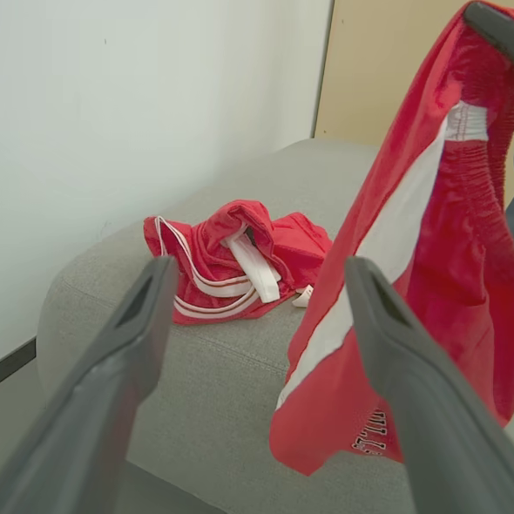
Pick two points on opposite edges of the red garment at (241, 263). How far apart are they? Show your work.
Real span ≈ 14.0 cm
Edge pixels: (230, 202), (252, 317)
Span in pixels = sqrt((252 - 230)^2 + (317 - 202)^2) = 117 px
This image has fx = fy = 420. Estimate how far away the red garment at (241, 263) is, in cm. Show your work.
Distance from the camera = focal length * real span / span in pixels = 420 * 14.0 / 117 = 50.3 cm
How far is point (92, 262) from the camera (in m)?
0.597
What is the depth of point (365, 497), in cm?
44.8
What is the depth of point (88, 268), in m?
0.586
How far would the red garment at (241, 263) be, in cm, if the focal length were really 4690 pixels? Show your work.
Distance from the camera = focal length * real span / span in pixels = 4690 * 14.0 / 117 = 561.2 cm
